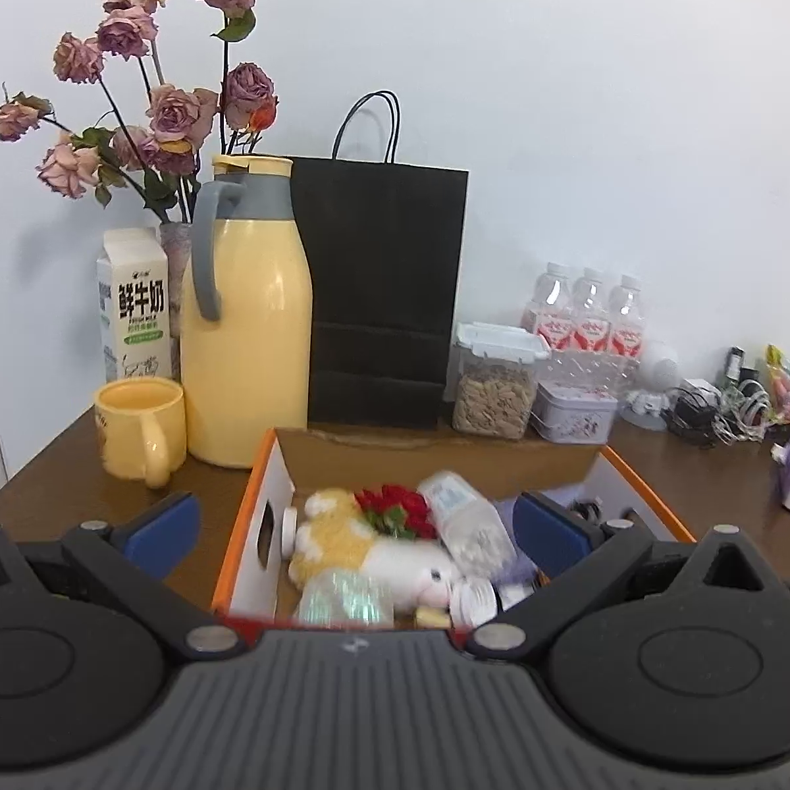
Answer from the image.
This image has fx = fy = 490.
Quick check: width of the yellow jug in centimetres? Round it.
13 cm
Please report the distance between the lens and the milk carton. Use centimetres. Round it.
52 cm
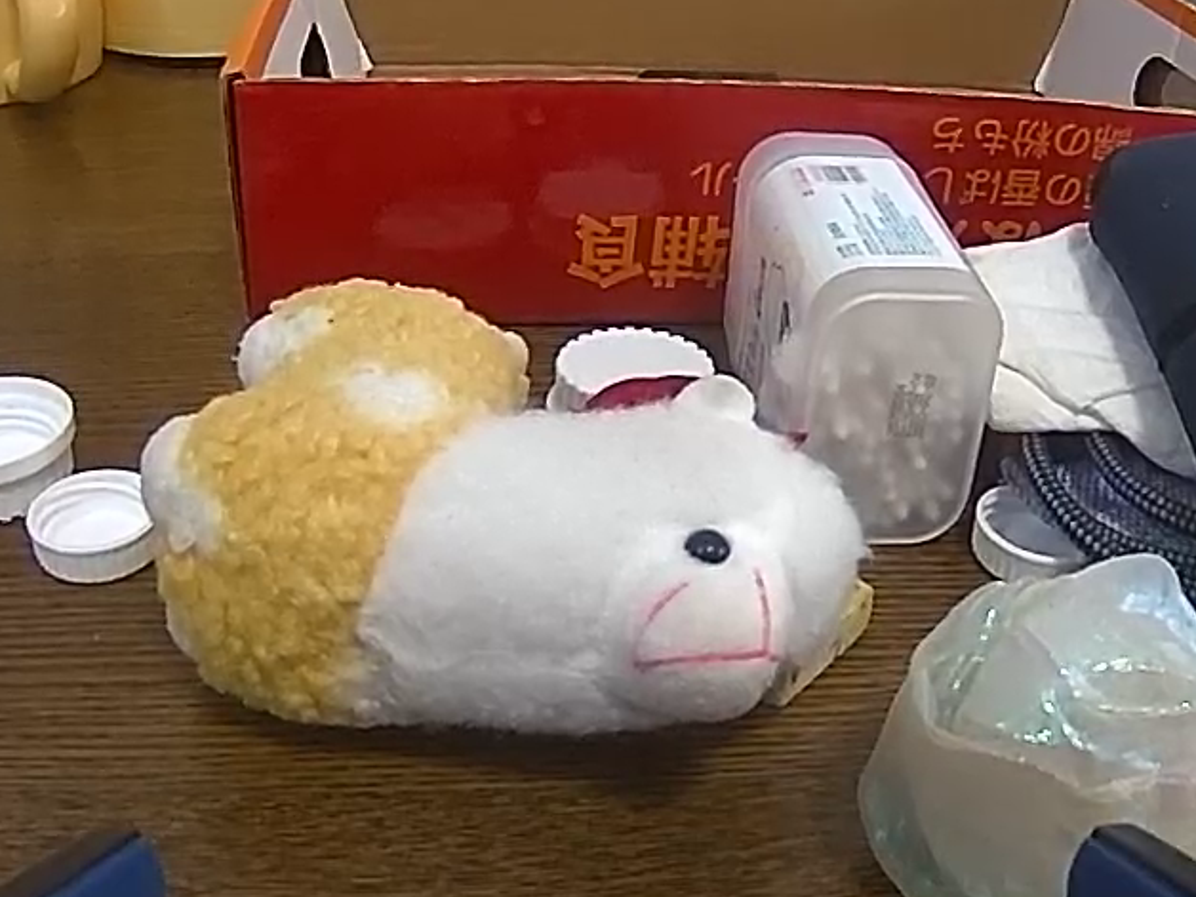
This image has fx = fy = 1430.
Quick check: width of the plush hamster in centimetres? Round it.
12 cm
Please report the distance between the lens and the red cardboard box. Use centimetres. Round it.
35 cm
